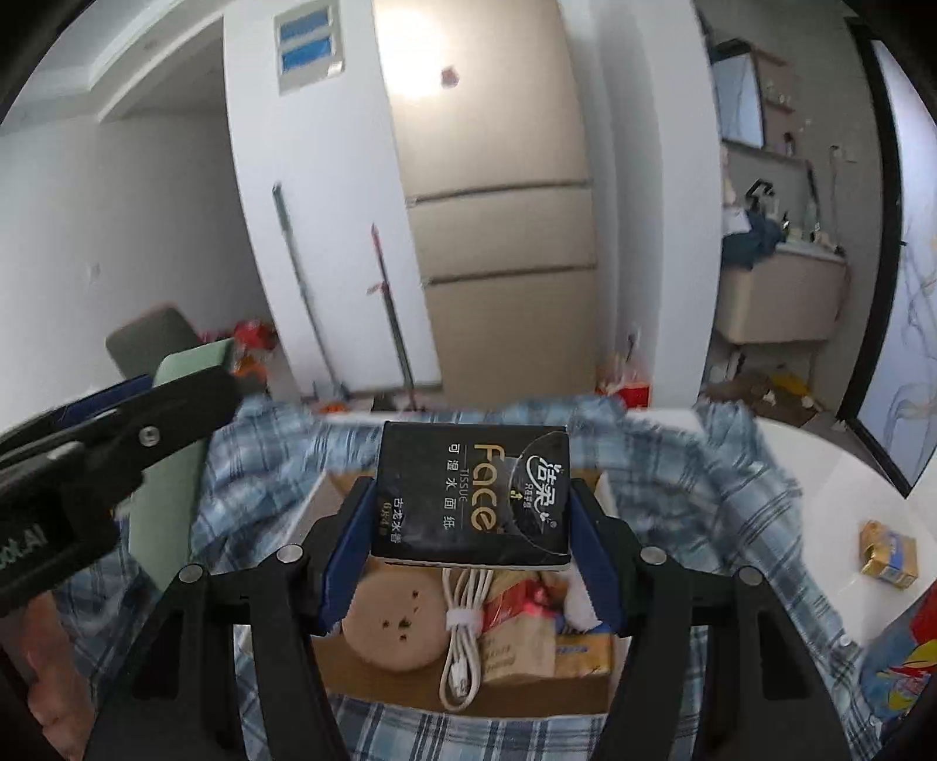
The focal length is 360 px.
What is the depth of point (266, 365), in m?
2.47
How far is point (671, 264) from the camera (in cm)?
99.1
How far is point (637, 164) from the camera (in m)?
0.99
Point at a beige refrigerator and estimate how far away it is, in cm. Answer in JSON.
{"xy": [498, 194], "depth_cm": 86.7}
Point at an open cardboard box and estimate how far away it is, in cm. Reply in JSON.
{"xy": [375, 674], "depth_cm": 17.7}
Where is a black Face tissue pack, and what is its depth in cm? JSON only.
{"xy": [475, 495], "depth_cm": 10.8}
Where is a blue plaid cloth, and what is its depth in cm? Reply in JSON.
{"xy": [721, 498], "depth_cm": 21.9}
